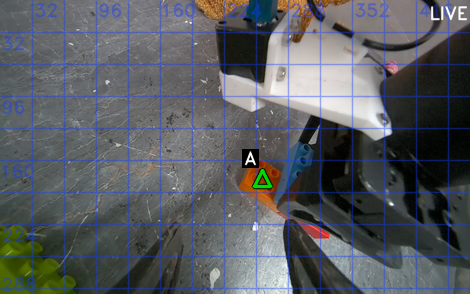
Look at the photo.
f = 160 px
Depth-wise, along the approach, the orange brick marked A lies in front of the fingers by 7.0cm.
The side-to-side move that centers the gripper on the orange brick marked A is 2.8cm to the right.
